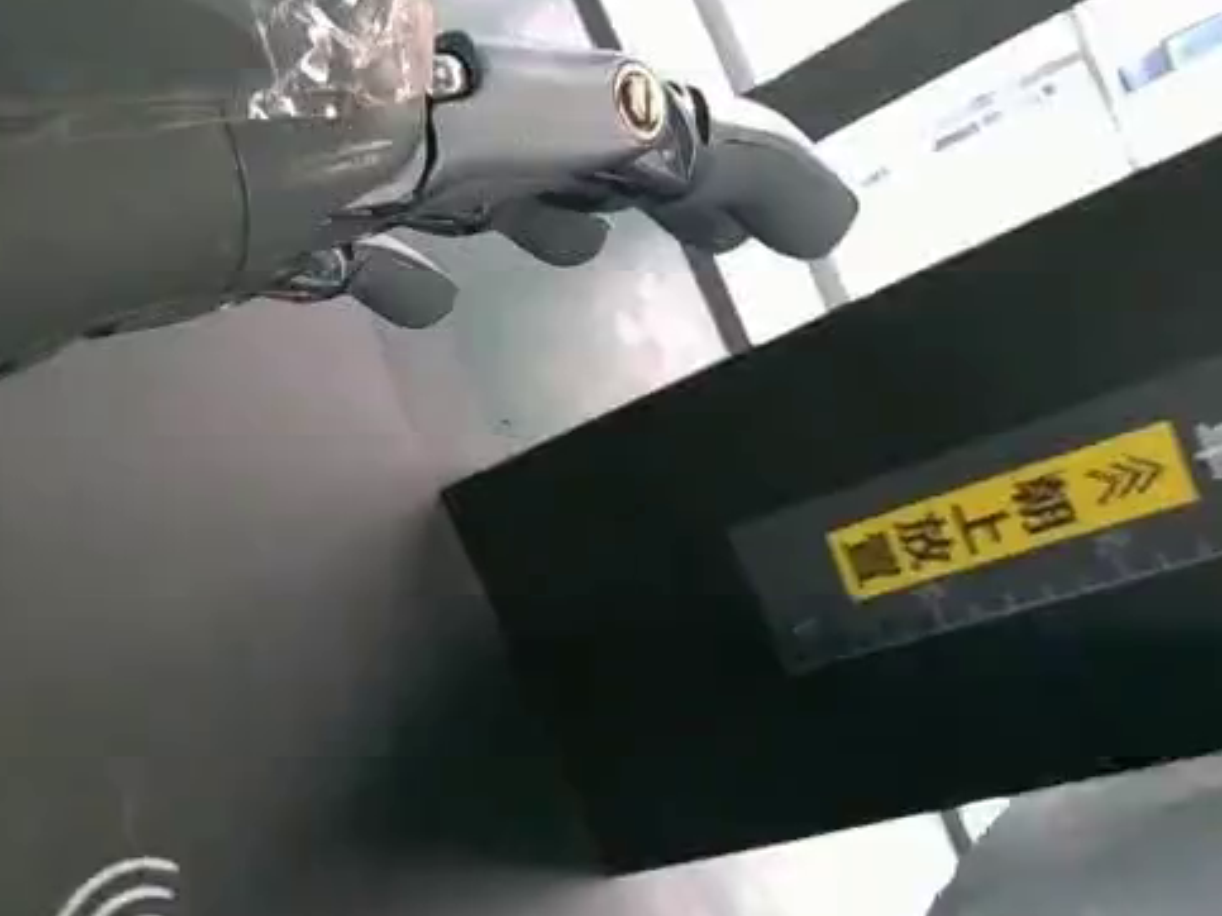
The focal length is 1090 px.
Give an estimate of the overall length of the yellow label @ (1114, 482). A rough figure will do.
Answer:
9 centimetres.
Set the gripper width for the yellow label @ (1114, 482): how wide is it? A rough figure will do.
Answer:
2 centimetres.
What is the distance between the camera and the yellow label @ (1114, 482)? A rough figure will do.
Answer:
27 centimetres.
